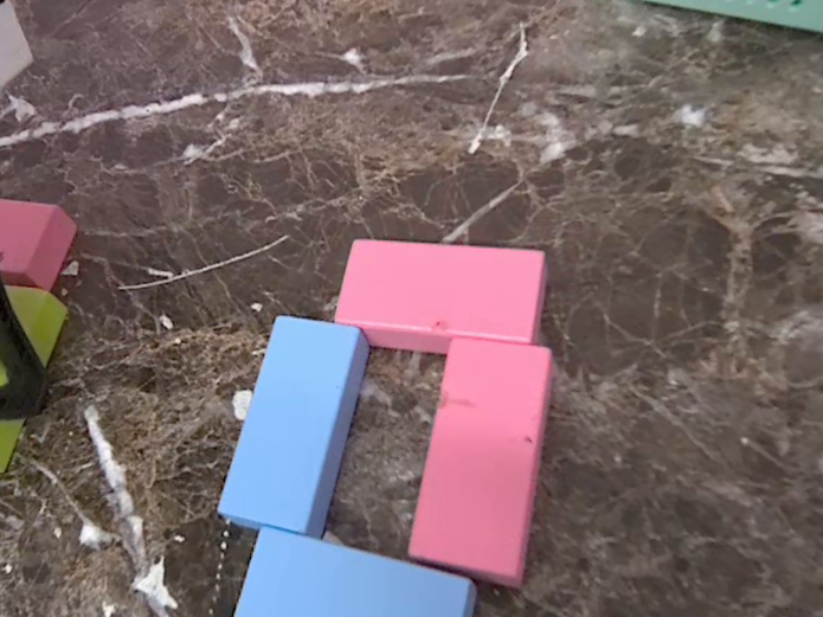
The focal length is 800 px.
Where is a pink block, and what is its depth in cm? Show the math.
Position in the image: (477, 487)
Edges: (465, 573), (497, 342)
Apparent size = √((497 - 465)² + (573 - 342)²) = 233 px
Physical size ≈ 6.1 cm
Distance from the camera = focal length · physical size / apparent size = 800 · 6.1 / 233 = 20.9 cm
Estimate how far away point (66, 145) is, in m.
0.336
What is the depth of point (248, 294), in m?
0.278
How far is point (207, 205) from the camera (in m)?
0.301
